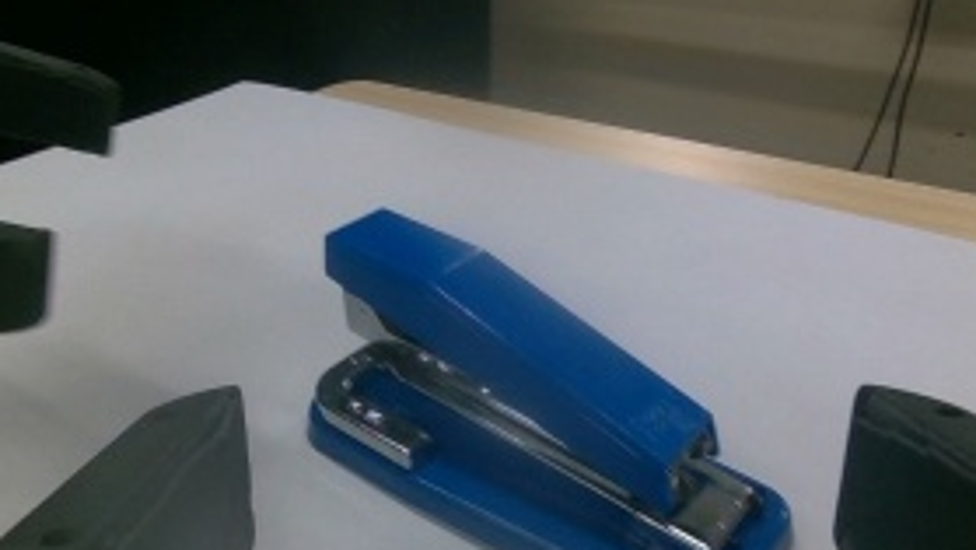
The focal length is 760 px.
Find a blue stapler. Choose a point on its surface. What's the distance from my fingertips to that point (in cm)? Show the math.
Where the fingertips would meet: at (538, 421), depth ≈ 11.2 cm
Blue stapler: at (491, 411), depth ≈ 19.4 cm
Ahead = object depth − fingertip depth = 19.4 − 11.2 = 8.2 cm
Right of the fingertips ≈ -0.5 cm
Down from the fingertips ≈ 0.2 cm
Straight-line distance = √(ahead² + right² + down²) = √(8.2² + (-0.5)² + 0.2²) = 8.2 cm
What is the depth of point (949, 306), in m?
0.263
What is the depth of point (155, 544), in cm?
7.1
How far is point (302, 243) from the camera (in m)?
0.333
